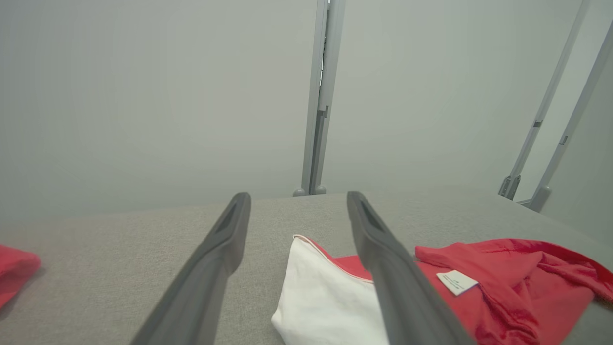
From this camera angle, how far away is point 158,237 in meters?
0.310

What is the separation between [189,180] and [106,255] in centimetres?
38.1

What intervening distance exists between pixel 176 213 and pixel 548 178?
1.341 metres

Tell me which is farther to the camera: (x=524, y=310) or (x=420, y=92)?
(x=420, y=92)

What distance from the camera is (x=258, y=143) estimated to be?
66.6 cm

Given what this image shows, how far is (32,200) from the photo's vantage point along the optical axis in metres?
0.516

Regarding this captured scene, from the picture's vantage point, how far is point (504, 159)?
1033mm

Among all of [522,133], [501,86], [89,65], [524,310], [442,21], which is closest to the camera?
[524,310]

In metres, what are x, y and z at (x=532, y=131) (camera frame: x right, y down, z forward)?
(0.962, -0.176, 1.011)

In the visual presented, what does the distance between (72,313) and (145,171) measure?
45.4 centimetres

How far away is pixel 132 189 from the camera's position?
0.591m

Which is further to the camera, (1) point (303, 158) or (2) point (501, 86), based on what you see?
(2) point (501, 86)

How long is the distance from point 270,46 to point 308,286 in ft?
1.838

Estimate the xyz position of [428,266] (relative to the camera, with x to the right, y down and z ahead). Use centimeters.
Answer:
(13.7, 10.6, 26.7)

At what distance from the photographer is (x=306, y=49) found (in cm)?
62.0

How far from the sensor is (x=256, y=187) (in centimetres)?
71.4

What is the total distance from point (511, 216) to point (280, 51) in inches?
24.16

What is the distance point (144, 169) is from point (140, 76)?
0.710 ft

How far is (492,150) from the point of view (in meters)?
0.985

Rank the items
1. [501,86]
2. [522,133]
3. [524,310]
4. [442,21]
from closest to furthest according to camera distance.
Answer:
1. [524,310]
2. [442,21]
3. [501,86]
4. [522,133]

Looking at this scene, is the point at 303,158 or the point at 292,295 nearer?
the point at 292,295

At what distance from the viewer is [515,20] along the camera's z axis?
775 mm

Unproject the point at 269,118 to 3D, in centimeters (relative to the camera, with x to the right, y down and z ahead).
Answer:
(-9.9, -14.3, 65.2)
